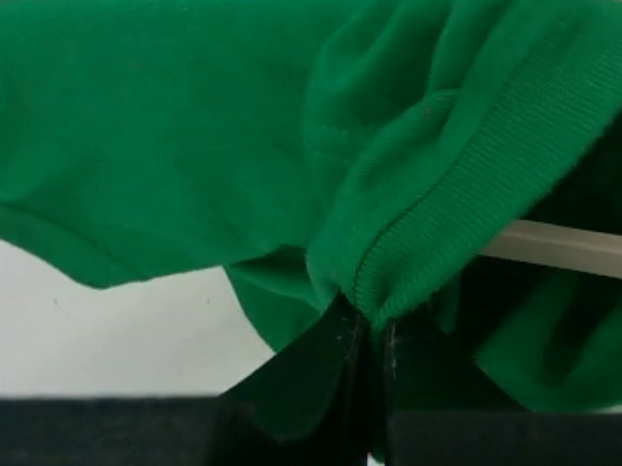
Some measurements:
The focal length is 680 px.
1. Say the depth of the spot at x=534, y=146.
4.4 in.
2. What's the distance to the spot at x=127, y=312 from the camera position?
21.0 in.
3. Give me the range from the camera to the spot at x=336, y=276.
5.0 in.
4. In this picture, how far from the camera is the spot at x=527, y=127?
4.4 in.
5. By how much does the camera's distance to the spot at x=449, y=207 exceed its distance to the spot at x=326, y=413?
1.8 in.
6. How much is the distance from the spot at x=260, y=397 to the spot at x=326, y=413?
0.4 in.
